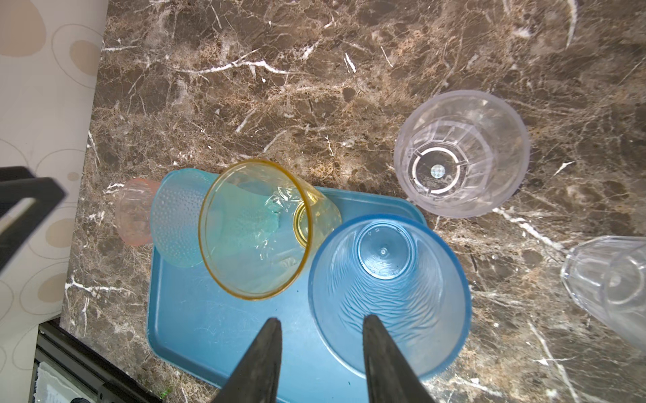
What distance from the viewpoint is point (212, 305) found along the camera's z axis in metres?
0.324

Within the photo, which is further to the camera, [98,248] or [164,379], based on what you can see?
[98,248]

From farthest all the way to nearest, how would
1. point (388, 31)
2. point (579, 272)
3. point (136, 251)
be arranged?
point (136, 251), point (388, 31), point (579, 272)

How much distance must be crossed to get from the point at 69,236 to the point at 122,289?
22.1 cm

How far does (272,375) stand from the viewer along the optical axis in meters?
0.082

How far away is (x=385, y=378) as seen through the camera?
65 mm

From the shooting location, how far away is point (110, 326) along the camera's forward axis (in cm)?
39.9

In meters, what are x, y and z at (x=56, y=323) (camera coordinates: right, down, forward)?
(-0.538, 0.234, 0.454)

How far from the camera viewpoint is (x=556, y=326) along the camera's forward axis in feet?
0.690

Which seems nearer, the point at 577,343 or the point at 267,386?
the point at 267,386

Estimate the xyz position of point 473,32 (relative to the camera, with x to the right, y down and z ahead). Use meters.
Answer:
(0.155, -0.163, 0.234)

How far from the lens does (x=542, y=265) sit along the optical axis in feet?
0.702

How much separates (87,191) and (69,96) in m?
0.181

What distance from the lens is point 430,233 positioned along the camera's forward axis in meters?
0.114

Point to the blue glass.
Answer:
[391,296]

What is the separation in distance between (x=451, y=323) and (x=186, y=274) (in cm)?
35.3

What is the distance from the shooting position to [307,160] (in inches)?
11.35

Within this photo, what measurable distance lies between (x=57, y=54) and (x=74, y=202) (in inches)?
10.35
